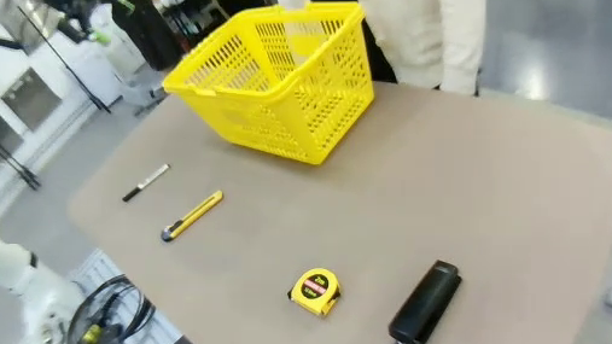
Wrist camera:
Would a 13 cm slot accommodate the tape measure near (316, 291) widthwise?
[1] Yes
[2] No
1
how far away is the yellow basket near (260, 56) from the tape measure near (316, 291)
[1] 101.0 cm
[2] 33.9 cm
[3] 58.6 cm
3
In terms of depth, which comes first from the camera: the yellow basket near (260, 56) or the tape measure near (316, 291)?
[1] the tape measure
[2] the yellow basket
1
